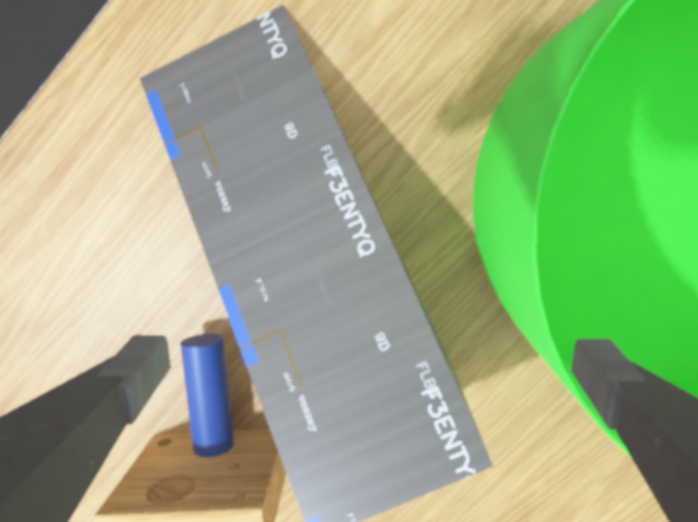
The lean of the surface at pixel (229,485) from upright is 0 degrees.
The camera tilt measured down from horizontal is 78 degrees.
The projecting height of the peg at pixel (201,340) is 55 millimetres.
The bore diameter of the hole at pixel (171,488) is 21 millimetres.
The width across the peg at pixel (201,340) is 19 millimetres.
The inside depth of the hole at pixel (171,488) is 9 millimetres.
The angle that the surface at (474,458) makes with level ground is 22 degrees.
